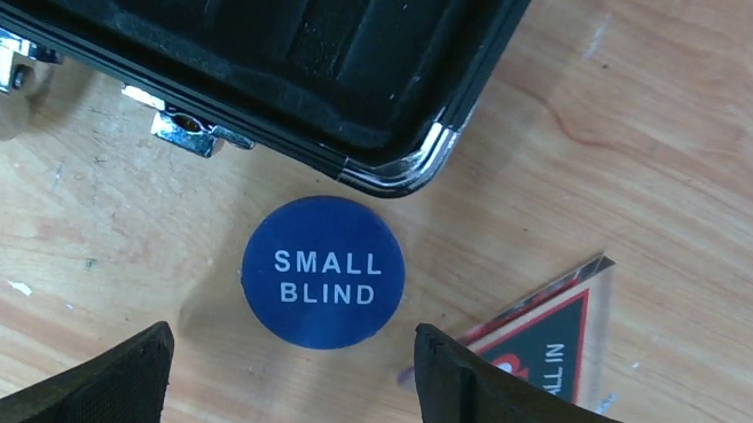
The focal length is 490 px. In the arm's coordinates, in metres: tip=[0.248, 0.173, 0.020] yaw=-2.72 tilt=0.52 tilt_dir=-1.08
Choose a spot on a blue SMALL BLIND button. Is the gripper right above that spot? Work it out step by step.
Blue SMALL BLIND button: pixel (323, 272)
Spot straight below the gripper: (295, 332)
Offset right in the image ≈ 0.008 m
Offset up in the image ≈ 0.020 m
Image right, in the arm's axes = (cos(yaw), sin(yaw)) = (cos(-2.72), sin(-2.72)) = (-0.912, -0.409)
Image up, in the arm's axes = (-sin(yaw), cos(yaw)) = (0.409, -0.912)
Move = offset right · image right + offset up · image up = 0.008 · (-0.912, -0.409) + 0.020 · (0.409, -0.912) = (0.001, -0.022) m
Goal = tip + move = (0.248, 0.173) + (0.001, -0.022) = (0.249, 0.151) m
Distance to move = √(0.001² + (-0.022)²) = 0.022 m
Lined up (within 0.02 m)? 0.022 ≥ 0.02, so no
